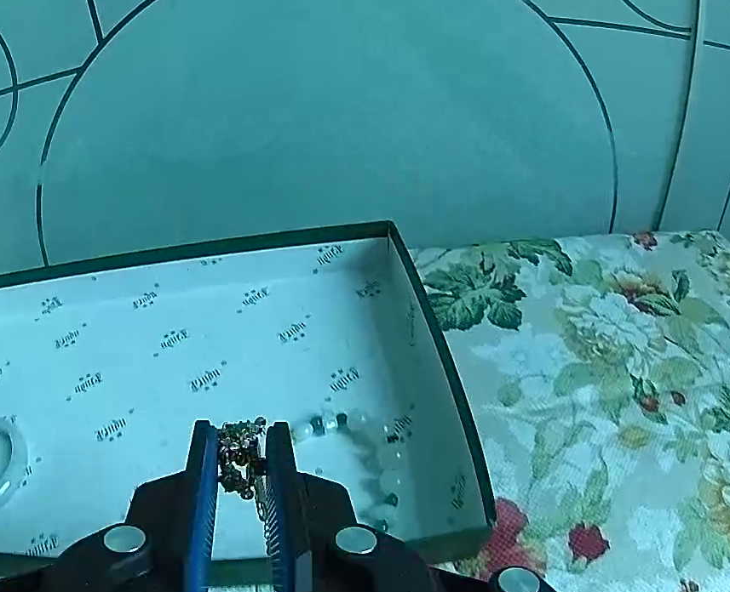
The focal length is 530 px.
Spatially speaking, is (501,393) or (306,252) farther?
(306,252)

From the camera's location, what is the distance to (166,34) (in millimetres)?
295

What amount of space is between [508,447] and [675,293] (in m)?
0.202

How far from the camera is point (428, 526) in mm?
216

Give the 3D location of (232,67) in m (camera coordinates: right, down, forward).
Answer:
(-0.082, -0.153, 0.318)

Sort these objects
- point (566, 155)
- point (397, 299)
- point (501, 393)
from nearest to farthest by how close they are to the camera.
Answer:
1. point (501, 393)
2. point (397, 299)
3. point (566, 155)

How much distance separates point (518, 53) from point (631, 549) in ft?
1.048

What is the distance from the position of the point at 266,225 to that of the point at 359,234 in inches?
3.62

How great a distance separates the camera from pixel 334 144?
1.201 feet

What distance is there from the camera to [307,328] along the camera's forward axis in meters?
0.314

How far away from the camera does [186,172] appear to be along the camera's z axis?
35.9 cm

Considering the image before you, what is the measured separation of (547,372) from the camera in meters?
0.290

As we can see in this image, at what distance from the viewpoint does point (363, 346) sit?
0.996ft

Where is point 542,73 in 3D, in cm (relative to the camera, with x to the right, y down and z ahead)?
(14.1, -16.4, 35.6)

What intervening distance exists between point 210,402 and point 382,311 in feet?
0.391

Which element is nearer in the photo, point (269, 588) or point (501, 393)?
point (269, 588)

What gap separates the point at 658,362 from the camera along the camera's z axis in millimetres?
292

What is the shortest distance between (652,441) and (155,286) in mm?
326

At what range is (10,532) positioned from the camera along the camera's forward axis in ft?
0.644

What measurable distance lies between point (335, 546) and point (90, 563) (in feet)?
0.115

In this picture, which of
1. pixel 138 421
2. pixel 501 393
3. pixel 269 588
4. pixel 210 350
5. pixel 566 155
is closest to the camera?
pixel 269 588

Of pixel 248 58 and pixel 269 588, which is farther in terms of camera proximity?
pixel 248 58

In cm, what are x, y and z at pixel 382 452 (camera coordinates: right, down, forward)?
(1.0, 7.2, 23.7)
